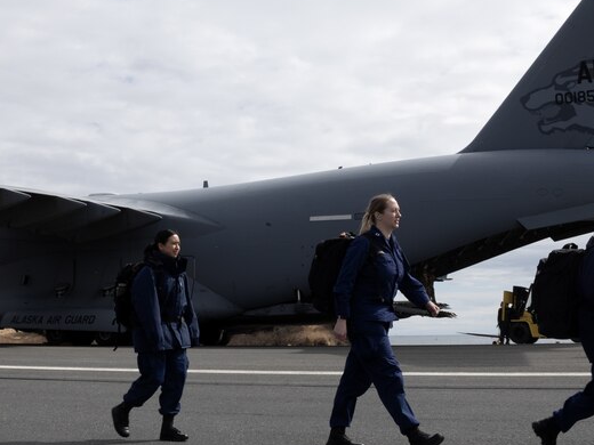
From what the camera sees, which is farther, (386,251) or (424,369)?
(424,369)

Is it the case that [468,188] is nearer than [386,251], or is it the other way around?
[386,251]

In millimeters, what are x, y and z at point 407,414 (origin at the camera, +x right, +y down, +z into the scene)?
(666, 1160, 5837)

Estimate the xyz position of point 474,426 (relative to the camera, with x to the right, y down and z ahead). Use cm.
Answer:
(132, 151, 716)

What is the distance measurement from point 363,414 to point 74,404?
2.74 m

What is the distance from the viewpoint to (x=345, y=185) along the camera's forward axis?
17.6 m

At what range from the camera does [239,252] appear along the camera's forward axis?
60.6 feet

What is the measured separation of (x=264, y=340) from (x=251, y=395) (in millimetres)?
17212

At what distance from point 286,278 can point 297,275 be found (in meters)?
0.26

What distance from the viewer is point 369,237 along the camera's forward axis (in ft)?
19.9

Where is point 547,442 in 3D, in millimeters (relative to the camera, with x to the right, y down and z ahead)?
(1450, 1267, 5595)

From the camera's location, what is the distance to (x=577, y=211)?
15457mm

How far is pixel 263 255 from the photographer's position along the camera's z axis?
715 inches

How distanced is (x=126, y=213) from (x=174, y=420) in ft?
38.5

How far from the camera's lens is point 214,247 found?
1875cm

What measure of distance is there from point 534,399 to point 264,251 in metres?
10.0

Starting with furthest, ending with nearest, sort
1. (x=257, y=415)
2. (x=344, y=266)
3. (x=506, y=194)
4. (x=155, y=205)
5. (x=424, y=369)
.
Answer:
(x=155, y=205)
(x=506, y=194)
(x=424, y=369)
(x=257, y=415)
(x=344, y=266)

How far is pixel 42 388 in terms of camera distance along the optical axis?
10266 millimetres

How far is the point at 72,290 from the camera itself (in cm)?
1985

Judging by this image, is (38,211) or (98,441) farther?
(38,211)

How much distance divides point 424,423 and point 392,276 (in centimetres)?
184

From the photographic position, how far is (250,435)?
690cm

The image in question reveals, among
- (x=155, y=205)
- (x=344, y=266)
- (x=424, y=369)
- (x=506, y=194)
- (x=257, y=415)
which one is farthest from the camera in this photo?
(x=155, y=205)
